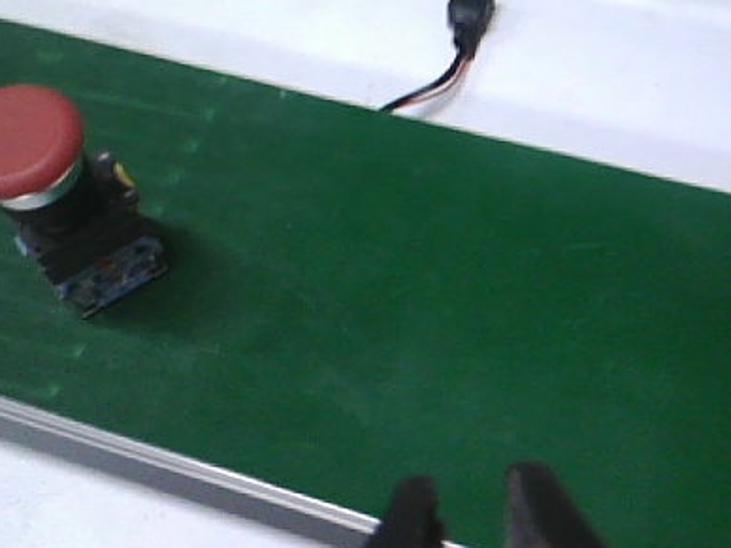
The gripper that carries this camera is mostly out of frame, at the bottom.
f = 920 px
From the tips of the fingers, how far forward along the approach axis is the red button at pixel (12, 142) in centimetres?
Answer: 14.8 cm
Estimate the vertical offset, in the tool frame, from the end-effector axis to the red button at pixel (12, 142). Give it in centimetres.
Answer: up: 2.2 cm
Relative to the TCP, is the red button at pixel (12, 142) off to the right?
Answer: no
